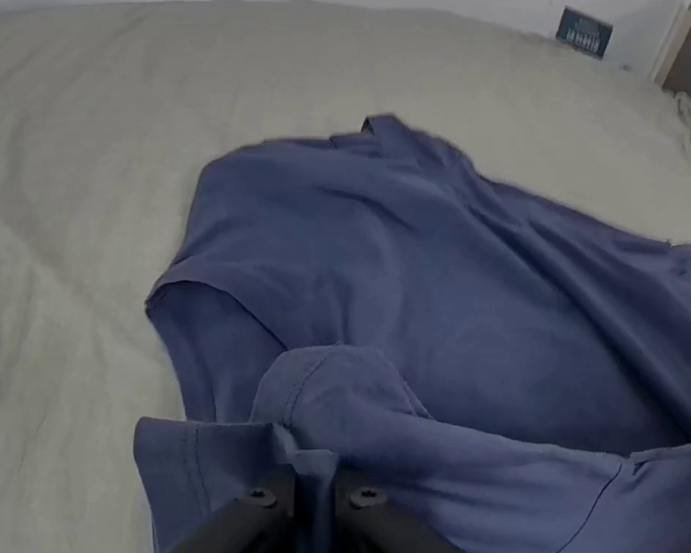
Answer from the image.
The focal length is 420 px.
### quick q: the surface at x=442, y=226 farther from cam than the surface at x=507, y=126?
no

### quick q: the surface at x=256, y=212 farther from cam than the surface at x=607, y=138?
no

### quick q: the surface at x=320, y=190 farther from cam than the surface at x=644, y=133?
no

